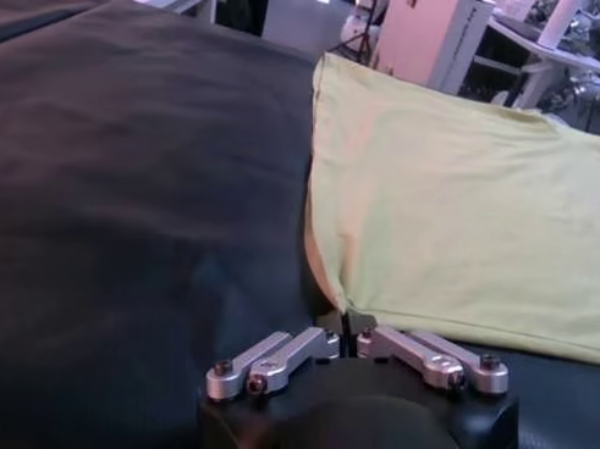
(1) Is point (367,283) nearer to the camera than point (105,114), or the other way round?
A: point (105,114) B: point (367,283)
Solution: B
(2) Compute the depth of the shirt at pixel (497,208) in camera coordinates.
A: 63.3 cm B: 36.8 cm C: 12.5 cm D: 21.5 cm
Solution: B
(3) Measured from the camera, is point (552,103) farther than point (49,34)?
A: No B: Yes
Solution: B
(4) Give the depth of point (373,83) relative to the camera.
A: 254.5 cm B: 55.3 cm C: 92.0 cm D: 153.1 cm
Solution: B
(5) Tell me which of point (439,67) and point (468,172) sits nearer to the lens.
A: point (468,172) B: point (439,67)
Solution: A
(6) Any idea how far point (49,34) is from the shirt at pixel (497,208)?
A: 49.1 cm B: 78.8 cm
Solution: A
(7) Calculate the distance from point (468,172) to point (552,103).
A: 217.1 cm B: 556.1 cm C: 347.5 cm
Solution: A
